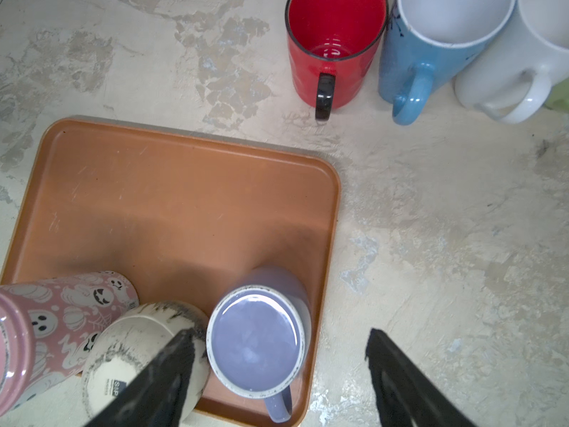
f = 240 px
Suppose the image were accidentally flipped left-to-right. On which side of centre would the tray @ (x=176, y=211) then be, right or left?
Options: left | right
right

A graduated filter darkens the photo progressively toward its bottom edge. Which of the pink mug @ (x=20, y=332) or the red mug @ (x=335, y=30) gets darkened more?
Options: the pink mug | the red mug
the pink mug

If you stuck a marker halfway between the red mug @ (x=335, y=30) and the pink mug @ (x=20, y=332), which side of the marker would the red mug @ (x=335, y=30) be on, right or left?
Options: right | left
right

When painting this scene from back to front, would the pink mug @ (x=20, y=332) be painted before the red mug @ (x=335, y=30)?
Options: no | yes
no

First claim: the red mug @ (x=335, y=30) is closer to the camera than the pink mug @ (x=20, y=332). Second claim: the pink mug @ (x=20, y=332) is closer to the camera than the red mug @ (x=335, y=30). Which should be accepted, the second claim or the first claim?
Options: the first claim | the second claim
the second claim

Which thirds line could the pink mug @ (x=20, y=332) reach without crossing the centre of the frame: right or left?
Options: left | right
left

